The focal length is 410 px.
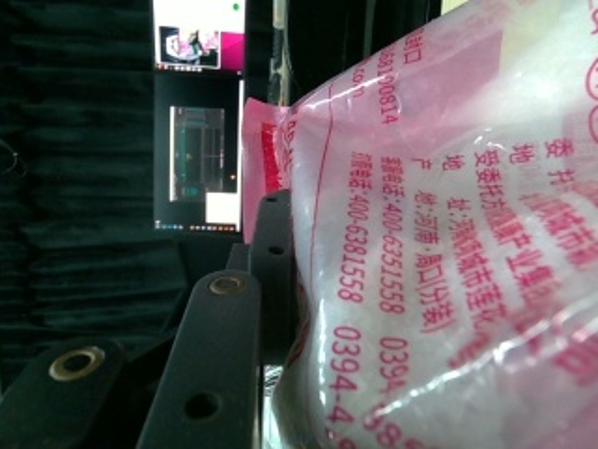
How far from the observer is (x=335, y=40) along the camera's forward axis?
1.240m

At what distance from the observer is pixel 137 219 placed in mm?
2075

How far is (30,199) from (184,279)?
0.872 metres

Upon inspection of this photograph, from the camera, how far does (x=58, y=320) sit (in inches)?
84.68

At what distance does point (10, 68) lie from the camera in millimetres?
1967

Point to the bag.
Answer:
(488,232)

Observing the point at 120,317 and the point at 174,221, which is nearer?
the point at 174,221

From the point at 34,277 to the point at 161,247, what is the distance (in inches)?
27.32

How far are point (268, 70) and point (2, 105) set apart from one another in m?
1.349

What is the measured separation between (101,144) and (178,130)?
54.8 centimetres

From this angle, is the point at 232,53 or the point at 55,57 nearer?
the point at 232,53

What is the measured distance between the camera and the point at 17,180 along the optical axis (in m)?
2.051

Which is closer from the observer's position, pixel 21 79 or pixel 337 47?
pixel 337 47

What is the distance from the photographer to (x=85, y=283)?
212.5 cm

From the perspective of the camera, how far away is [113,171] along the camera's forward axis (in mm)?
2043

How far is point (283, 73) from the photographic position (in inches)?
53.92

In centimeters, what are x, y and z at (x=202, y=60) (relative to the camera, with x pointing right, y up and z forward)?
(-40.2, 68.3, 169.8)

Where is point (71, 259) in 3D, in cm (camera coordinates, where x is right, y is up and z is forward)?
(-117.5, -17.9, 210.8)
